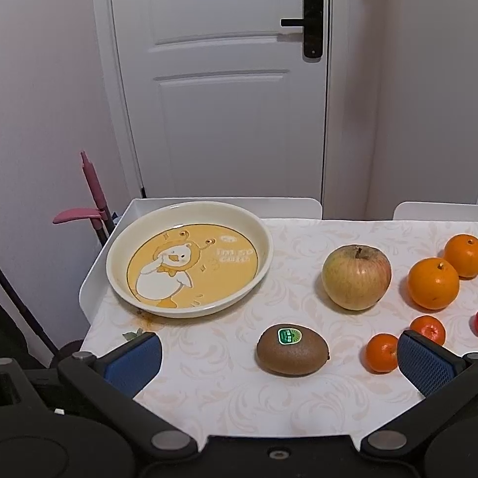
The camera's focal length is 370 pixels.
After applying np.flipud to the image, which would appear lower, the kiwi or the apple?
the apple
If pixel rows were numbered from the bottom of the photo upward, which of the kiwi or the apple would sit on a lower-numbered row?
the kiwi
If this image were split down the middle into two tiles, which tile would hold the apple, right or left?
right
After flipping this image so top swaps with bottom, is the apple on the left or right?
right
